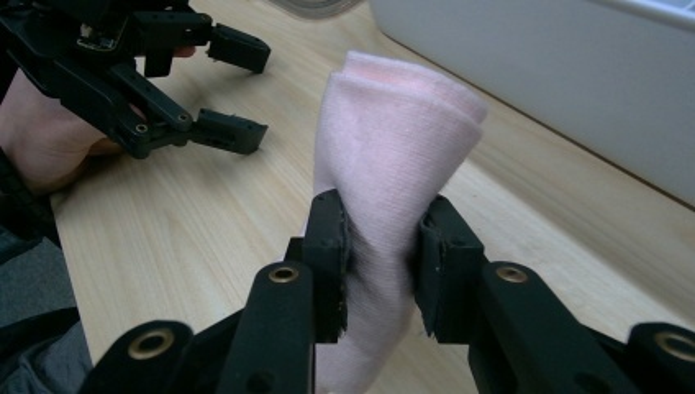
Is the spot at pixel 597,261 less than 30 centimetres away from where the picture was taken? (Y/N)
Y
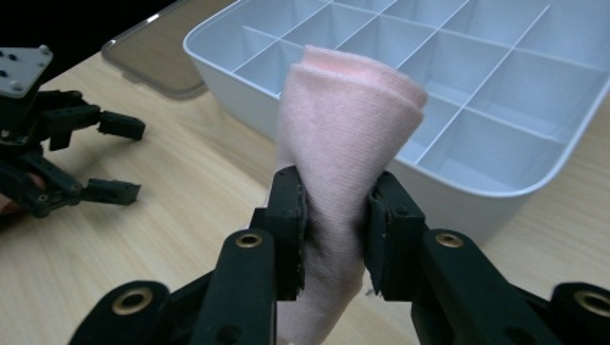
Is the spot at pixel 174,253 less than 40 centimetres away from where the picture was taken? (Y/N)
Y
